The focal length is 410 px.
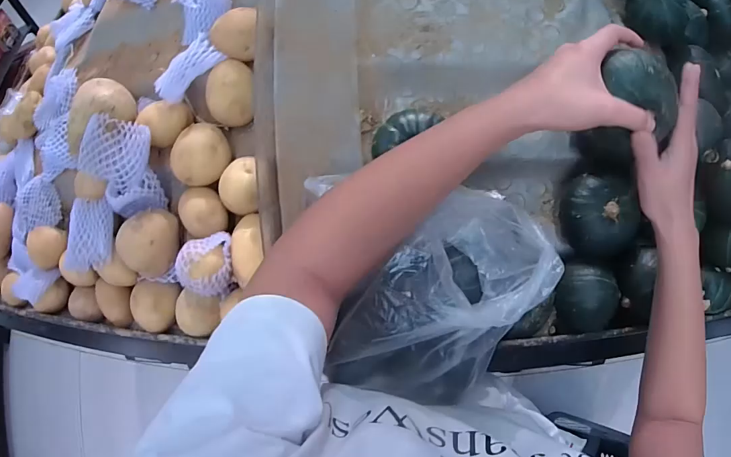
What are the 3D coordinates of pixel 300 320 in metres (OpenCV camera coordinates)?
(-0.041, 0.057, 0.252)

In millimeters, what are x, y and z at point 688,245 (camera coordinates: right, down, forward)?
(281, 17, 282)

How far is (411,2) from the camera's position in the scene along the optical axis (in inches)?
17.42

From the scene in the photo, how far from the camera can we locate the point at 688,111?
0.857 feet

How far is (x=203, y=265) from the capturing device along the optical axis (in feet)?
1.35

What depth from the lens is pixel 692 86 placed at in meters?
0.25

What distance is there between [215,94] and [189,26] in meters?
0.13

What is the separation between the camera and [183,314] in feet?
1.48

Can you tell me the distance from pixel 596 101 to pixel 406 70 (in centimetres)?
25.2

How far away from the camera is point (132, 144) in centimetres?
41.8

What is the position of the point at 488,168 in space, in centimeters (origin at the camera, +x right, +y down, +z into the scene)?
(14.3, -7.0, 46.5)

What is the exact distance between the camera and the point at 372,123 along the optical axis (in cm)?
46.0

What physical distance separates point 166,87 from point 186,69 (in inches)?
1.36

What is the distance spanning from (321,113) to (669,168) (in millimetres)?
367

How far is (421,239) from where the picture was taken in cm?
31.6

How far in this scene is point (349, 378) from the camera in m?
0.34

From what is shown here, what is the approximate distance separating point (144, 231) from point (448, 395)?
1.232 feet
